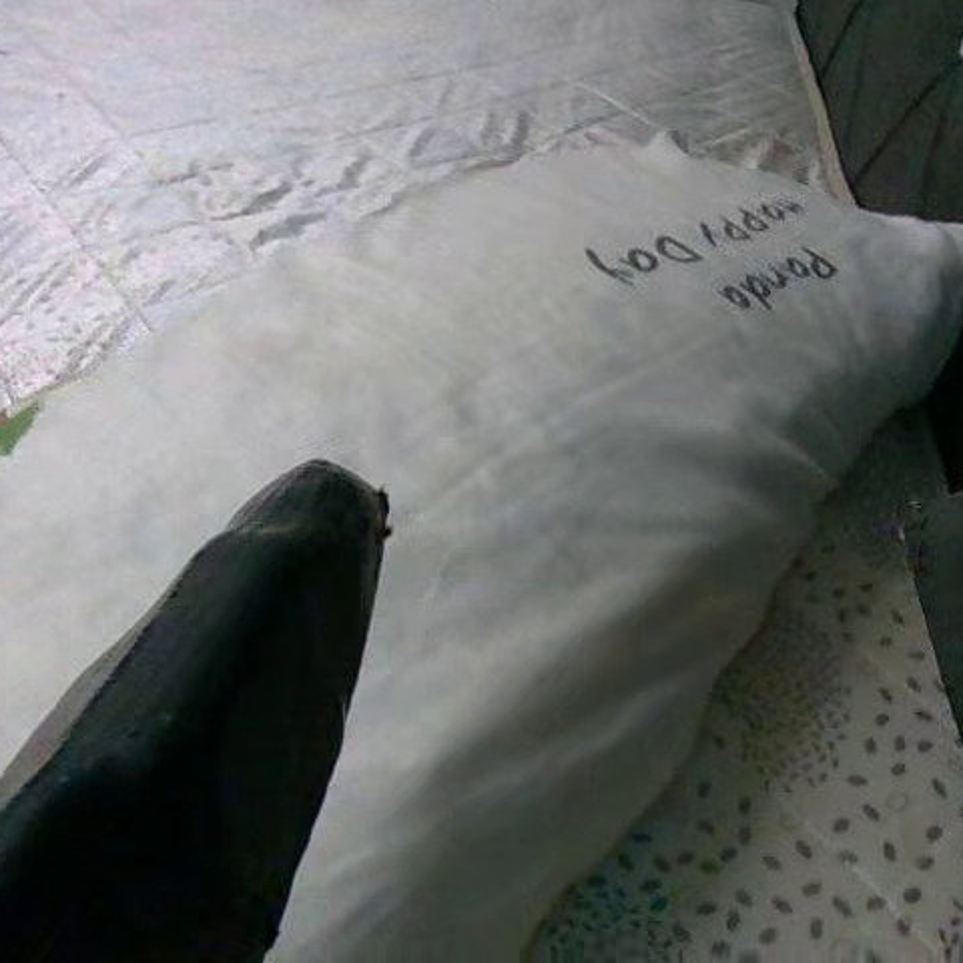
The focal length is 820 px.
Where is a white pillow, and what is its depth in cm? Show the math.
Position in the image: (604, 366)
Opposite edges: (161, 334), (704, 695)
Size in the image = √((704 − 161)² + (695 − 334)²) = 652 px
Actual size ≈ 27.0 cm
Distance from the camera = focal length × actual size ÷ size in the image = 820 × 27.0 ÷ 652 = 34.0 cm
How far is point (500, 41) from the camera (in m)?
0.97
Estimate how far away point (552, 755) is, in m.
0.26
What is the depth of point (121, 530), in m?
0.27
